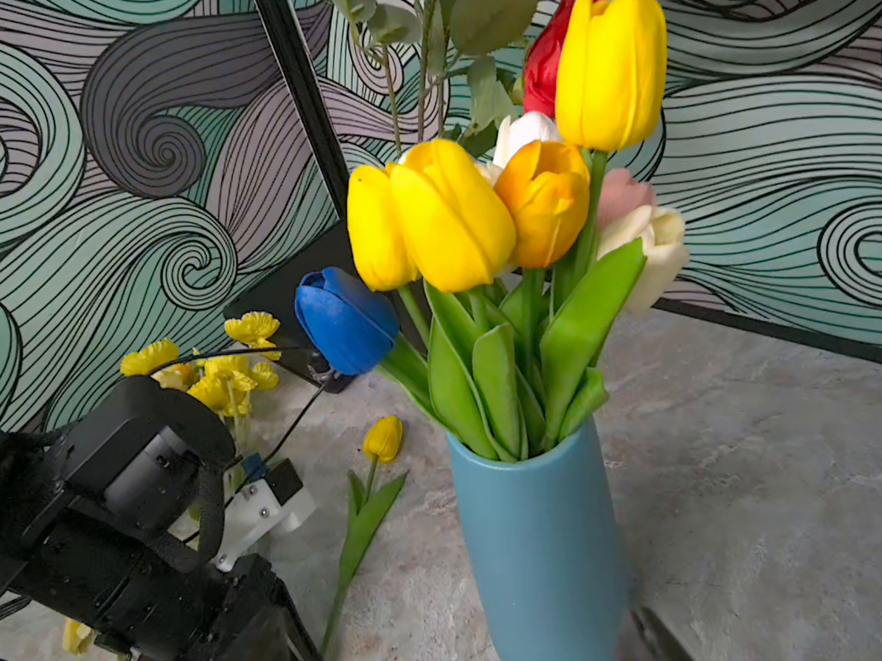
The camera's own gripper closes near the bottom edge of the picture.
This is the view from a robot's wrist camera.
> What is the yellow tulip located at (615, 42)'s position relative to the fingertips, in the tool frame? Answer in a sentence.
The TCP reaches the yellow tulip located at (615, 42) after a tool-frame translation of 4.9 cm to the right, 8.4 cm up and 12.1 cm forward.
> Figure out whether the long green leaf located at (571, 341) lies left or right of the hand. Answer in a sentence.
Relative to the end effector, the long green leaf located at (571, 341) falls on the right.
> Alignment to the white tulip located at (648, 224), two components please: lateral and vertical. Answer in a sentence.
In its own frame, the gripper should go toward the white tulip located at (648, 224) by 6.9 cm to the right and 3.0 cm up.
